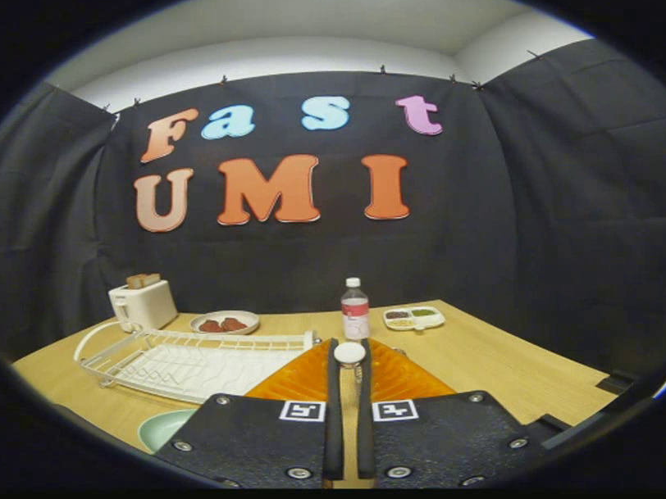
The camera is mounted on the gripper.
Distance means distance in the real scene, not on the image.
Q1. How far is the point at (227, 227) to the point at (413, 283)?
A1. 65.4 centimetres

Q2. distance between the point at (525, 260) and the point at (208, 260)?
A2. 112.8 centimetres

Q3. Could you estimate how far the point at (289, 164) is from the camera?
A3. 83.0 centimetres

